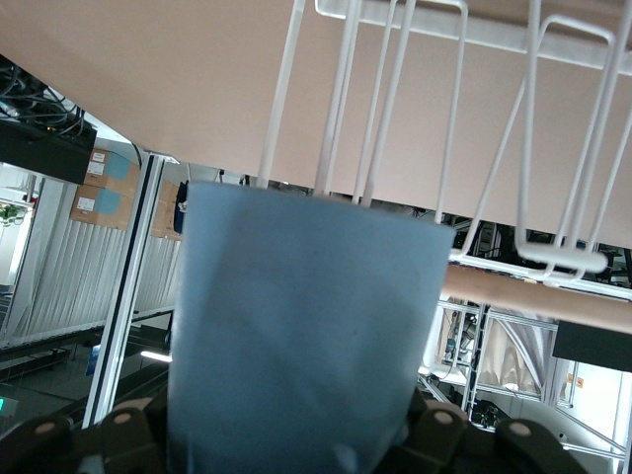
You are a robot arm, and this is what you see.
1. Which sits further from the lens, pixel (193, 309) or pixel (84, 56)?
pixel (84, 56)
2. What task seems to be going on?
Hanging a cup on a rack
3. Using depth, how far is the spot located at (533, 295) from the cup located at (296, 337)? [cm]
12.1
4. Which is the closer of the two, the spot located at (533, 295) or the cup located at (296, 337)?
cup
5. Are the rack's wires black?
No, the rack's wires are white.
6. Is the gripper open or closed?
Closed around the cup
